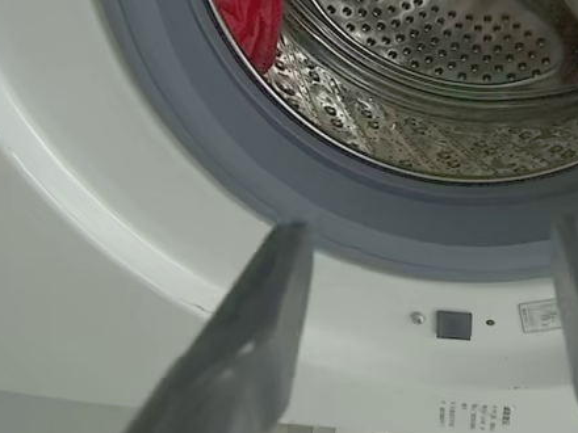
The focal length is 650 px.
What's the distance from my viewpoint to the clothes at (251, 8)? 45.4 cm.
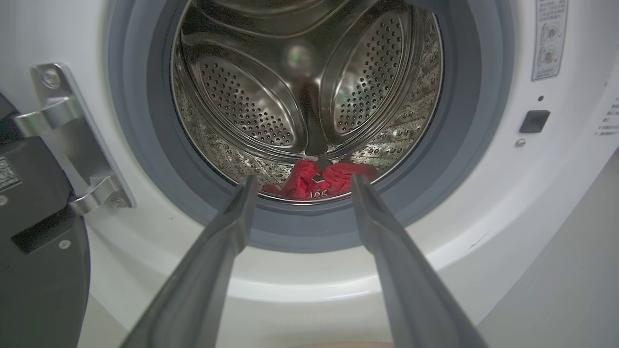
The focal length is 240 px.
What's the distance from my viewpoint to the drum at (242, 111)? 60.9 cm.
